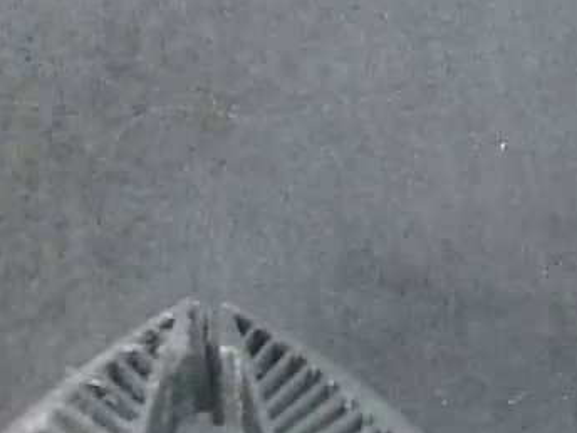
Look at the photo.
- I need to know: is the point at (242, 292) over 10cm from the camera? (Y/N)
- Y
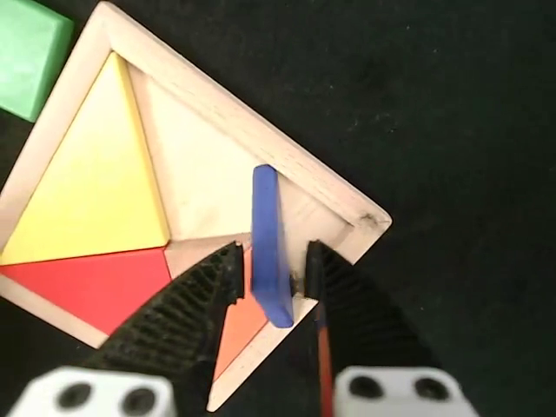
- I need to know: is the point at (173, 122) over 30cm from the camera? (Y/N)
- N
